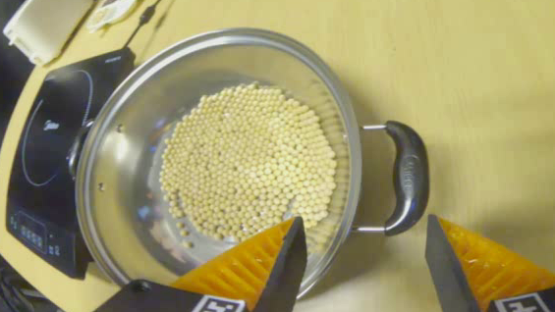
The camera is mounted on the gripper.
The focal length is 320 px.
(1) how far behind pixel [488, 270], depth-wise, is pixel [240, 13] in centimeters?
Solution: 32.9
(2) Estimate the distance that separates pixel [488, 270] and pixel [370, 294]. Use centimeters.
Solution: 16.0
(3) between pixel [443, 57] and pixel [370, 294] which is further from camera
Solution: pixel [443, 57]
